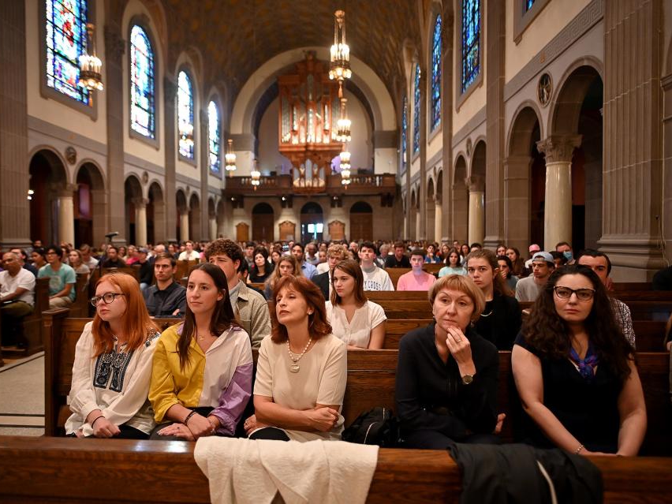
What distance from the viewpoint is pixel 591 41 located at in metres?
7.27

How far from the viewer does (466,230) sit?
16157 millimetres

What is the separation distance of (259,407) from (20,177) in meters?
12.3

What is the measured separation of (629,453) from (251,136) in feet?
105

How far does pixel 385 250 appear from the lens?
12401mm

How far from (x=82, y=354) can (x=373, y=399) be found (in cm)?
179

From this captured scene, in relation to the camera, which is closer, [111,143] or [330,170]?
[111,143]

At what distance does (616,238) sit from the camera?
21.8ft

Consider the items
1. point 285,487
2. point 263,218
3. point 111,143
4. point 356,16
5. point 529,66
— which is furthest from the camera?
point 263,218

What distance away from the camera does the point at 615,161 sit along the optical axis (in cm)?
661

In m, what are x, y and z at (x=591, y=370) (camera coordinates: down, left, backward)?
(0.58, -1.26, -2.30)

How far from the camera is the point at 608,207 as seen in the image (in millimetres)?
6816

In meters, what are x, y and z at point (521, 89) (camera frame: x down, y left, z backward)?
(-3.57, -4.08, -10.16)

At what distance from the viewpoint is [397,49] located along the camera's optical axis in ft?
83.1

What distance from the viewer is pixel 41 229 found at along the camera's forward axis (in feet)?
55.9

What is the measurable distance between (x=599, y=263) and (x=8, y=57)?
1352cm

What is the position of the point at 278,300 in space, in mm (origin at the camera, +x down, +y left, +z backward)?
(267, 319, -2513)

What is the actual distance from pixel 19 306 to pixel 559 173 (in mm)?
9620

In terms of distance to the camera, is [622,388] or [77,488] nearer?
[77,488]

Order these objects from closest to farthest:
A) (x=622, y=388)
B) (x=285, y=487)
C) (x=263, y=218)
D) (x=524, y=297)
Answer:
(x=285, y=487) → (x=622, y=388) → (x=524, y=297) → (x=263, y=218)

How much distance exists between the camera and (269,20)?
27.4 meters

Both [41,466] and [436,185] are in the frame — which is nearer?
[41,466]

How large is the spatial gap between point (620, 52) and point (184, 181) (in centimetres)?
2086
